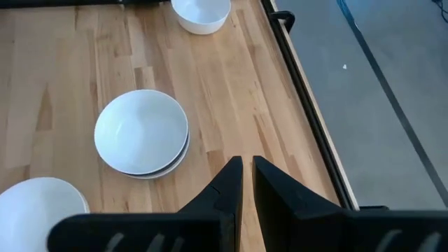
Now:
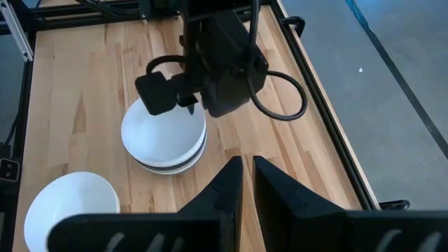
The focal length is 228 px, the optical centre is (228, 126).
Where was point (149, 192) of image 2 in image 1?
[123, 197]
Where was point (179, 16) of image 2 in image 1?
[161, 3]
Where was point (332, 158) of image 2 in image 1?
[316, 163]
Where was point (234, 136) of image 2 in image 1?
[217, 138]
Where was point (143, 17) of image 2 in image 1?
[120, 1]
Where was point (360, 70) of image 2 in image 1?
[344, 67]
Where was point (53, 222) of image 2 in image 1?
[9, 234]
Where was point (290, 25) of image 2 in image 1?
[279, 20]
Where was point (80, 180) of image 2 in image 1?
[44, 187]
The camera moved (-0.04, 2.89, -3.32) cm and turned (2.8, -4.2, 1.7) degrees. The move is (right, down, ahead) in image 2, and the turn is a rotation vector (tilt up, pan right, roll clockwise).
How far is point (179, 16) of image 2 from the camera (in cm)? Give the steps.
Same point in image 1: (161, 3)
Lens distortion: small
With the camera's turn undone = (161, 3) rotated by (-2.8, 4.2, -1.7) degrees = (177, 21)
Shift in y = 21 - 16 = 5 px, too small to triangulate
Depth ~ 73.5 cm
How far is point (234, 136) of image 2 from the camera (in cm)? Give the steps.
Same point in image 1: (217, 138)
Lens distortion: small
With the camera's turn undone = (217, 138) rotated by (-2.8, 4.2, -1.7) degrees = (234, 149)
Shift in y = 149 - 136 = 13 px
Pixels from centre = 149 - 126 = 23 px
Depth = (focal length * move down - pixels from centre * move ahead) / shift = (228 * 2.89 - 23 * (-3.32)) / 13 = (658.92 - (-76.36)) / 13 = 735.28 / 13 = 56.6 cm
